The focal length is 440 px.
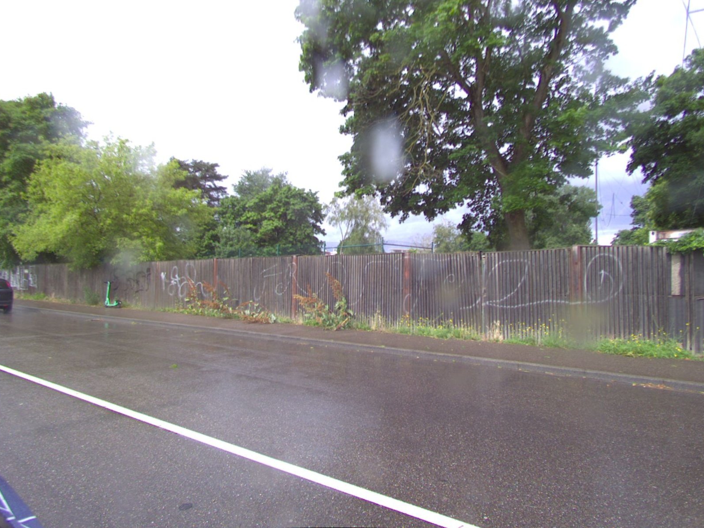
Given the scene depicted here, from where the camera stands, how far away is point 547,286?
31.4ft

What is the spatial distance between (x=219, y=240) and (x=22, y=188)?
3687 centimetres

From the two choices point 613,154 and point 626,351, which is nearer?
point 626,351

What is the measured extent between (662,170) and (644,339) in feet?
65.7

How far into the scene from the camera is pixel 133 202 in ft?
69.3

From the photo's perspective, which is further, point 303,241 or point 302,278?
point 303,241

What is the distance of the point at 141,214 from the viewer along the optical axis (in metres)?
19.3

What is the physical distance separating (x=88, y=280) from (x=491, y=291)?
20.6m

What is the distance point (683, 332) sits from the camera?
827 centimetres

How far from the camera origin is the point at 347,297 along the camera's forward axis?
12620 millimetres

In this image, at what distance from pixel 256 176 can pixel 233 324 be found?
219ft

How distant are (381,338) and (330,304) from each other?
8.06ft

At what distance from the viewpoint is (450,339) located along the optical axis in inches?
406

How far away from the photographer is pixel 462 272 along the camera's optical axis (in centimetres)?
1055

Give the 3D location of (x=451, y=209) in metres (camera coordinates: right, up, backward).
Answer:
(4.59, 2.47, -20.51)

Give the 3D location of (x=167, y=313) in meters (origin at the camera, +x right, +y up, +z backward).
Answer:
(-7.29, -1.92, -17.19)

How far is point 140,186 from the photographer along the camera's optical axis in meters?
21.7

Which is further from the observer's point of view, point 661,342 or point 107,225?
point 107,225

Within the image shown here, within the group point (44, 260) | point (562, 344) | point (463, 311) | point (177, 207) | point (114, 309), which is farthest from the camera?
point (44, 260)

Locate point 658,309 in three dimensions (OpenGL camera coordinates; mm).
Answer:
(5831, -850, -8538)

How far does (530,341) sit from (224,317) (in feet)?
31.7

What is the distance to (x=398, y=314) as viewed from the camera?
38.2 feet

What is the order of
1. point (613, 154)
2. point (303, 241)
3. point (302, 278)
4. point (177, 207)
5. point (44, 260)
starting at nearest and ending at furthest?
1. point (302, 278)
2. point (613, 154)
3. point (177, 207)
4. point (44, 260)
5. point (303, 241)
